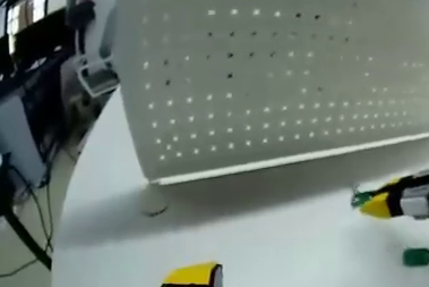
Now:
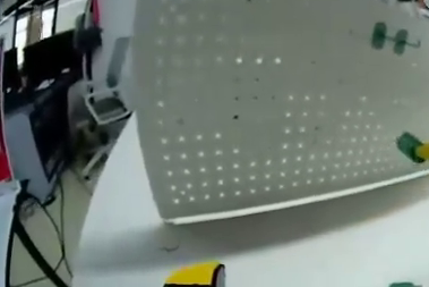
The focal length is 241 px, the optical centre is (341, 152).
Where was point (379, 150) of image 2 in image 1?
[389, 103]
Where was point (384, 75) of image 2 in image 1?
[397, 20]
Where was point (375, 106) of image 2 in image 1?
[386, 52]
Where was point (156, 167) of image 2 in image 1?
[140, 118]
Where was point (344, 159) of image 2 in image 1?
[351, 110]
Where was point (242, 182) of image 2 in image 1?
[236, 132]
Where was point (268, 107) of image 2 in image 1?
[268, 45]
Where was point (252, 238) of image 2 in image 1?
[248, 198]
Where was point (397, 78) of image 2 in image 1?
[411, 25]
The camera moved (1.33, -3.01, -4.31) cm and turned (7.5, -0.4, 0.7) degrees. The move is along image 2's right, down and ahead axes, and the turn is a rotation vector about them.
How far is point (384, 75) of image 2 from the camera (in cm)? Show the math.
Match in image 1: (397, 20)
Lens distortion: too large to triangulate
Depth ~ 39.6 cm
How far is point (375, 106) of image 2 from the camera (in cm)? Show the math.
Match in image 1: (386, 52)
Lens distortion: too large to triangulate
Depth ~ 42.0 cm
